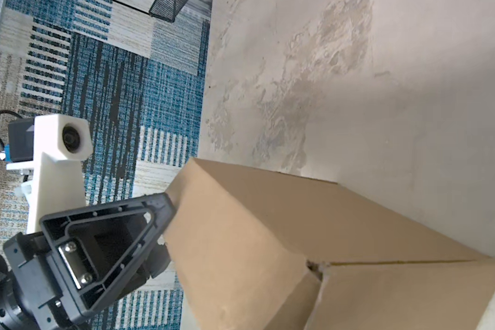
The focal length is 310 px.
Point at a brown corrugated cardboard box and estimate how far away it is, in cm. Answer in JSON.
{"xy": [309, 273], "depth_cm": 10.6}
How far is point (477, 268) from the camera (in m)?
0.169
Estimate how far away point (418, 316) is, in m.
0.152
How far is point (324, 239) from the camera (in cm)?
13.5
